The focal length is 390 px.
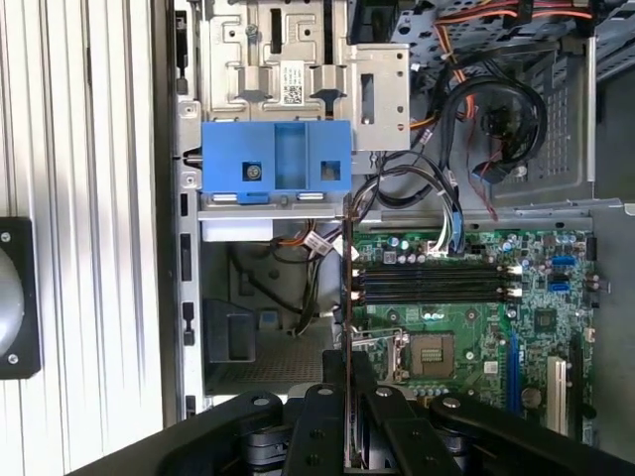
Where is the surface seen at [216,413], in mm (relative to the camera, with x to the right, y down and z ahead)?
(-27, 45, 102)

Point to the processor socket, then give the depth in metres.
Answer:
(423, 353), 0.374 metres

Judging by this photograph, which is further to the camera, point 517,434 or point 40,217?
point 40,217

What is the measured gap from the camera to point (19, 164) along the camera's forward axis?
38.6cm

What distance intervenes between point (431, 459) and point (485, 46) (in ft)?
1.06

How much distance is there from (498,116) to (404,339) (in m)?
0.22

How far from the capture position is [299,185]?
219 mm

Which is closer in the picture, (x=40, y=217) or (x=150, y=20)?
(x=150, y=20)

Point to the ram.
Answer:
[349,297]

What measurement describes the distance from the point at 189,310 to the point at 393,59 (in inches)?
7.19

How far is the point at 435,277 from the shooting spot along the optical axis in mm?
365

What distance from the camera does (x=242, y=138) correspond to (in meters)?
0.21

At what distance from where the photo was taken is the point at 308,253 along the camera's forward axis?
367mm

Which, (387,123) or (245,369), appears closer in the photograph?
(387,123)

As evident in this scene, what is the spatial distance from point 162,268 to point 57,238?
0.24m

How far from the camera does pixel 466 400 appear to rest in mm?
112

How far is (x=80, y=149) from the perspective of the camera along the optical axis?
0.38 m

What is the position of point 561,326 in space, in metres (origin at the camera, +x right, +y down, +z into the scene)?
(0.234, 0.082, 0.374)

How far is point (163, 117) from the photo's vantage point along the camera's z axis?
8.31 inches
